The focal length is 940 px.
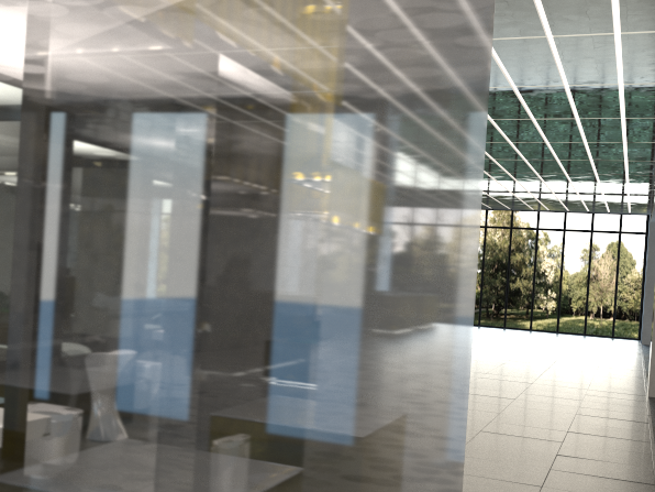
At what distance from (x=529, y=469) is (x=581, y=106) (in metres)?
9.24

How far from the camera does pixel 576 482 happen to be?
12.1m

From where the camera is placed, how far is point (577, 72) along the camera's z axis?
1653 cm

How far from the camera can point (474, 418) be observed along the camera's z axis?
16794mm

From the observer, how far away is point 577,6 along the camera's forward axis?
41.5 feet

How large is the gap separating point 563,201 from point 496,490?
107 feet

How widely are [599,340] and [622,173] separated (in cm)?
1549

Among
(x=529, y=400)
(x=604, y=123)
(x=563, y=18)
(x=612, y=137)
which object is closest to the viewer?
(x=563, y=18)

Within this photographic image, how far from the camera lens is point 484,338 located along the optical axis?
39809 millimetres

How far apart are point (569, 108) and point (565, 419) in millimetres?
6264

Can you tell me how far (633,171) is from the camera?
30188mm

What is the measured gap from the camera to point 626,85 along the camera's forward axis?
57.4 ft

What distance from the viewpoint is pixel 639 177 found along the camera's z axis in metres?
31.9

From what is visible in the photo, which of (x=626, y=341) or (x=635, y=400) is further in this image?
(x=626, y=341)

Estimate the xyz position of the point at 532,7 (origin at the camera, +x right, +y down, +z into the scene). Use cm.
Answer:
(256, -302, 1273)

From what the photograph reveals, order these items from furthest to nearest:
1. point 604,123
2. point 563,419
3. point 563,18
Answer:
point 604,123 > point 563,419 > point 563,18

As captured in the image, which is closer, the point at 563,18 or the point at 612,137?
the point at 563,18

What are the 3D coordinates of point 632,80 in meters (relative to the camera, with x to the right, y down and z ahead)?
(5.05, -2.75, 17.12)

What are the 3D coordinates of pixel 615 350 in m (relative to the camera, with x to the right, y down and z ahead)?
(10.84, 4.05, 38.49)

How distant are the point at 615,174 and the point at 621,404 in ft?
39.9

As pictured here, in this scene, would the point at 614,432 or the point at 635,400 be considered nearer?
the point at 614,432

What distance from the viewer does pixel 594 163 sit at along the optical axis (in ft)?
95.7

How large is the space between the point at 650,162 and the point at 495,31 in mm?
15357
